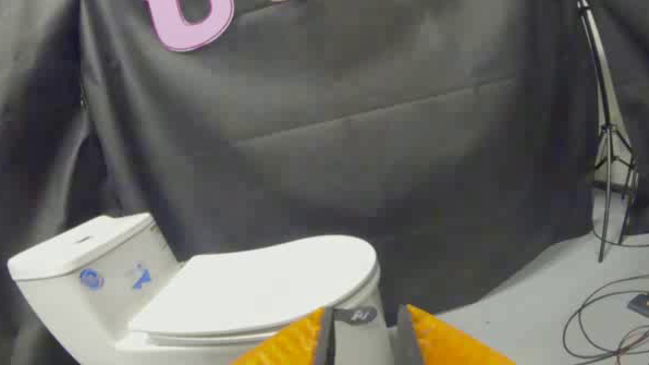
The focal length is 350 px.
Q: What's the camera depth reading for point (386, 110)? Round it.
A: ~83 centimetres
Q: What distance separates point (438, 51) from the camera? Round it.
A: ~78 centimetres
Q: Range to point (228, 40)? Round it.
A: ~81 centimetres
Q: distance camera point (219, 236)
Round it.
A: ~94 centimetres
